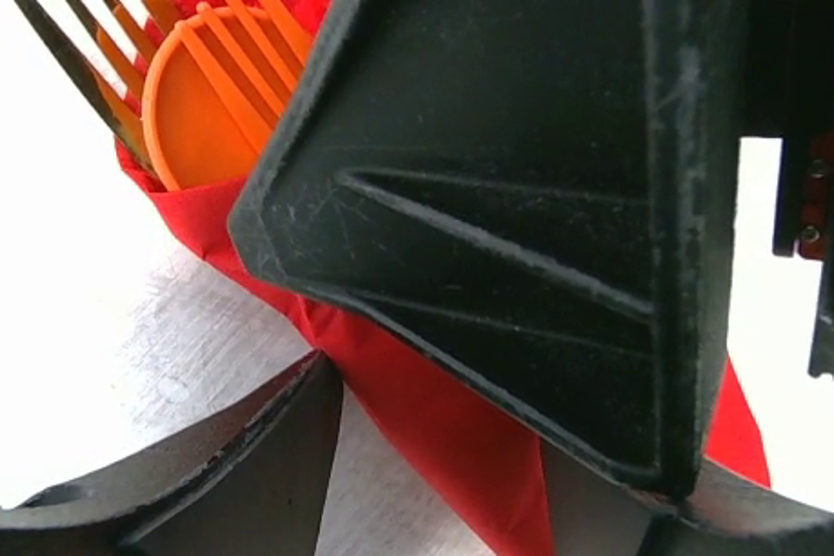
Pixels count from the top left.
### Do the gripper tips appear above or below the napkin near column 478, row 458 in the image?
Above.

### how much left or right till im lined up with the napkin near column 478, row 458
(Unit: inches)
Right: 0.3 inches.

